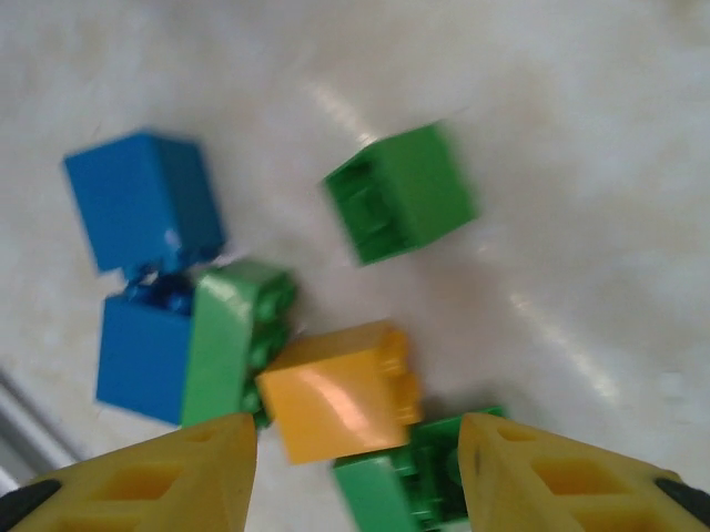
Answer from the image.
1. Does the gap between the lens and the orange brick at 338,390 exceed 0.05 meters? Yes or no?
Yes.
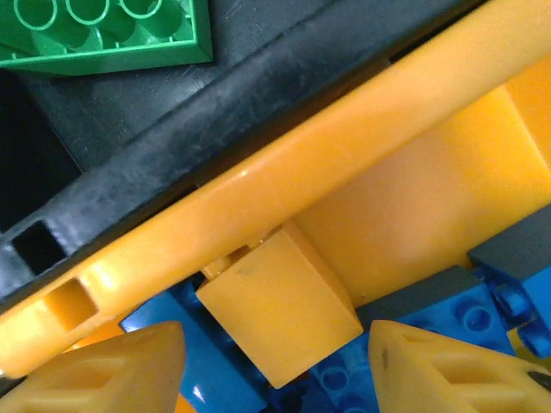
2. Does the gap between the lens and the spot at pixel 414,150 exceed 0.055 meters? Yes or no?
Yes.
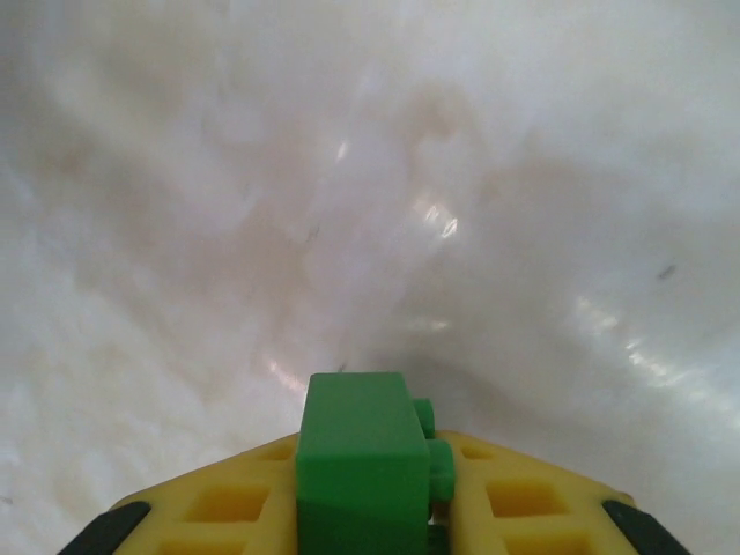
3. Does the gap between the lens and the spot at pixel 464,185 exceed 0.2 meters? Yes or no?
No.
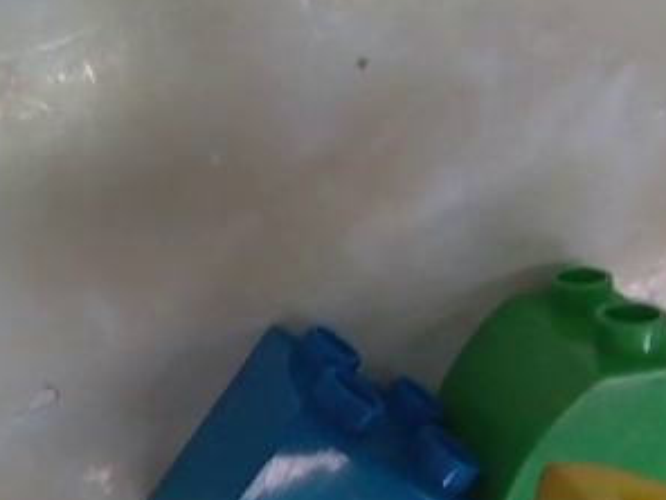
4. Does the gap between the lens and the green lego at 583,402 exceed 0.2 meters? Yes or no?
No.
